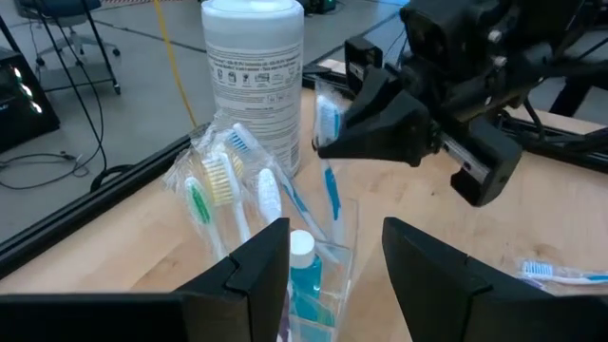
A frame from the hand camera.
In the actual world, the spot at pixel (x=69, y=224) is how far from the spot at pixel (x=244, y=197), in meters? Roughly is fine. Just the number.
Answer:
0.28
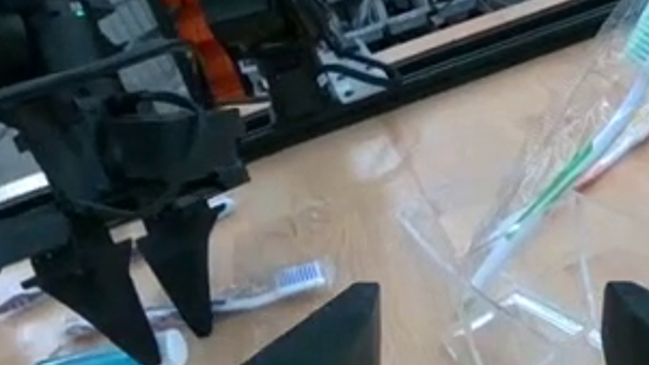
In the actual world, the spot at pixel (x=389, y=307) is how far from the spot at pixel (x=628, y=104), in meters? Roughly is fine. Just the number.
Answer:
0.19
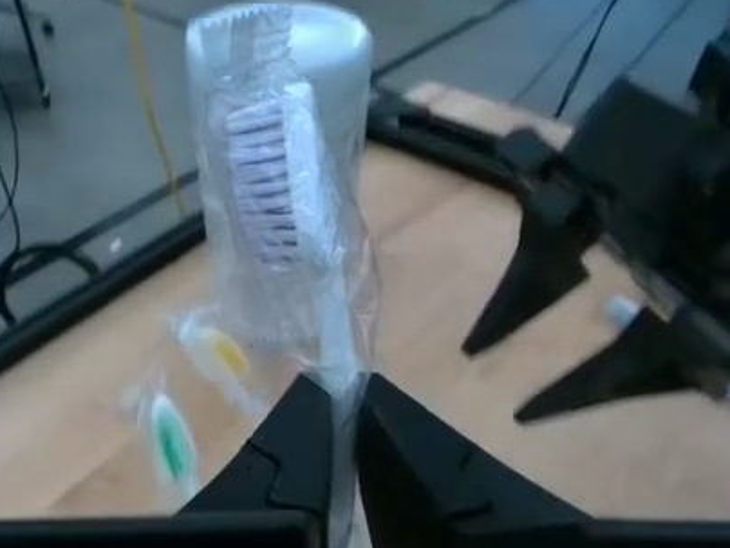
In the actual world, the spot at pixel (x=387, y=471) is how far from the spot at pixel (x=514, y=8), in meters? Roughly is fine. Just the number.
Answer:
4.07
